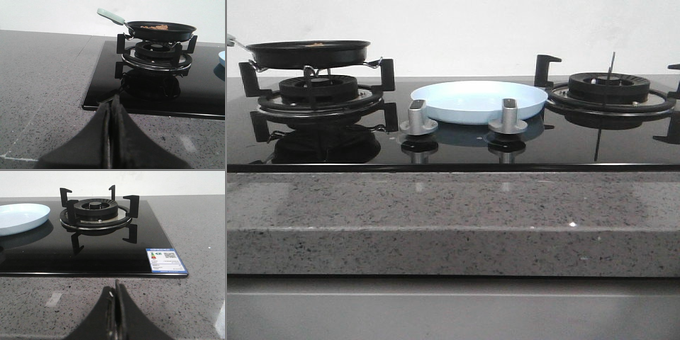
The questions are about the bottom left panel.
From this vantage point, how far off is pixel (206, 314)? 0.180 metres
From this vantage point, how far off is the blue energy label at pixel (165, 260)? 0.256 metres
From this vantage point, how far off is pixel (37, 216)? 0.423 metres
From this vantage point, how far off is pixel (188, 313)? 0.181 metres
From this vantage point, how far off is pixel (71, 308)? 0.188 metres
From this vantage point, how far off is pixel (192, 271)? 0.244 metres
